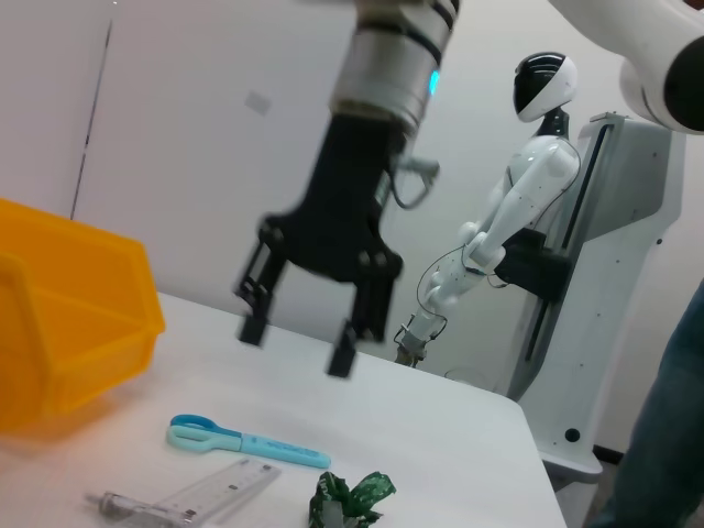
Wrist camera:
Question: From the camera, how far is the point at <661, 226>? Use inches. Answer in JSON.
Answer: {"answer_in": 80.5}

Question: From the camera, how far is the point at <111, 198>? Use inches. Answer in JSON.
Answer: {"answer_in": 33.4}

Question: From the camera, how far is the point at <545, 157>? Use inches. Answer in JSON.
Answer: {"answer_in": 76.9}

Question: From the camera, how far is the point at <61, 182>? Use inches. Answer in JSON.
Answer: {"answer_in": 31.8}

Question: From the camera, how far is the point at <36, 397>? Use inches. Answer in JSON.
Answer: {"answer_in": 16.0}

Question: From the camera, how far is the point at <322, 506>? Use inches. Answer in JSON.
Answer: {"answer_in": 16.3}

